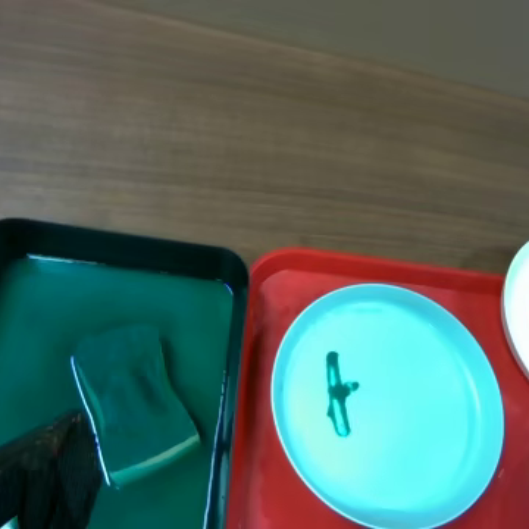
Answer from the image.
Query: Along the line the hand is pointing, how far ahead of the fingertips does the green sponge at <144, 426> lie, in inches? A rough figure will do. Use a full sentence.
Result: Measured along the approach axis, the fingertips are short of the green sponge at <144, 426> by 6 in.
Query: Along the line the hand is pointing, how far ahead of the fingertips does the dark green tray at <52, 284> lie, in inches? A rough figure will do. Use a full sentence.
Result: Measured along the approach axis, the fingertips are short of the dark green tray at <52, 284> by 9 in.
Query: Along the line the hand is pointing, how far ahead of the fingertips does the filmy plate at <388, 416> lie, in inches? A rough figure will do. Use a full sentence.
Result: Measured along the approach axis, the fingertips are short of the filmy plate at <388, 416> by 8 in.
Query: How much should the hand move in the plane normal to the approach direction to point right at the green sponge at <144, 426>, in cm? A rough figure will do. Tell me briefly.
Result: You'd move 12 cm left and 15 cm down.
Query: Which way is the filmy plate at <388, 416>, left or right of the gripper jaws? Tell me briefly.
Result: The filmy plate at <388, 416> lies to the gripper's right.
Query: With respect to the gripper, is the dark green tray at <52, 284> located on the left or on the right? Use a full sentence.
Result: Aligning the TCP with the dark green tray at <52, 284> requires a shift to the left.
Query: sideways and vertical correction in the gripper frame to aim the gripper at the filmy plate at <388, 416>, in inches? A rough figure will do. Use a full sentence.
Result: It's 2 in right and 8 in down in the gripper's frame.
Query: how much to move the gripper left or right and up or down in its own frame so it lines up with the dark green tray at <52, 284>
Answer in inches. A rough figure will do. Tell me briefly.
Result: You'd move 8 in left and 4 in down.
